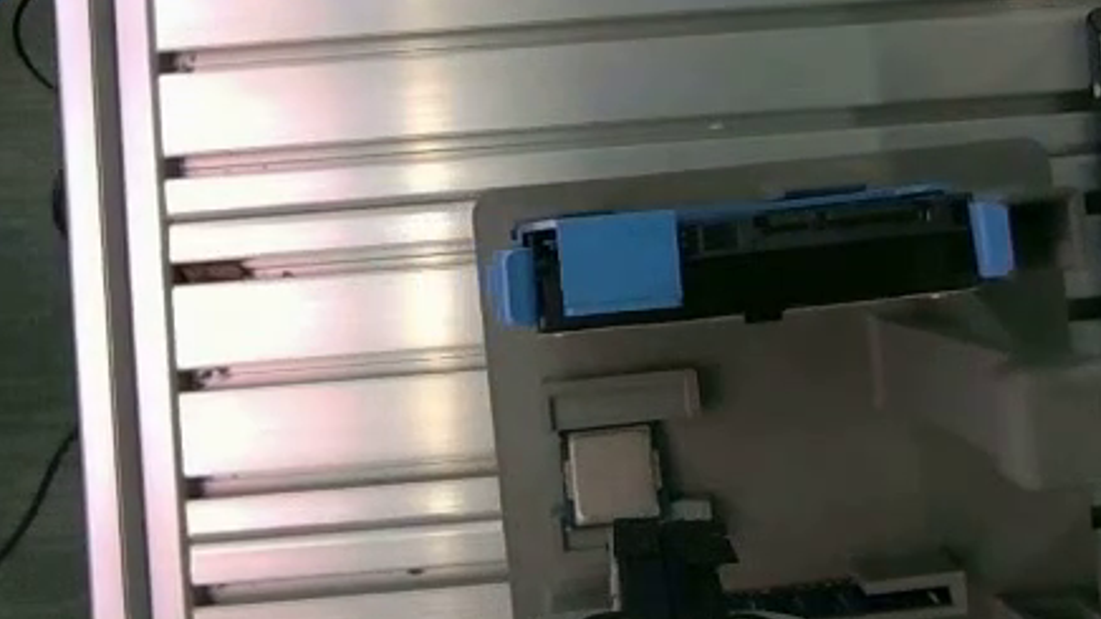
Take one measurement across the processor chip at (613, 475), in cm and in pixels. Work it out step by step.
Real size ≈ 3.3 cm
Edges: (567, 481), (660, 470)
Size in the image = √((660 − 567)² + (481 − 470)²) = 94 px
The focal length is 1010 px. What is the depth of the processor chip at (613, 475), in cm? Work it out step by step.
Distance from the camera = focal length × real size / size in the image = 1010 × 3.3 / 94 = 35.5 cm
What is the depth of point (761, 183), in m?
0.381
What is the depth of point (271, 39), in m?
0.381
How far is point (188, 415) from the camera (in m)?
0.372
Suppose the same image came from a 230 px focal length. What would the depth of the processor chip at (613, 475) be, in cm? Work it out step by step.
Distance from the camera = focal length × real size / size in the image = 230 × 3.3 / 94 = 8.1 cm
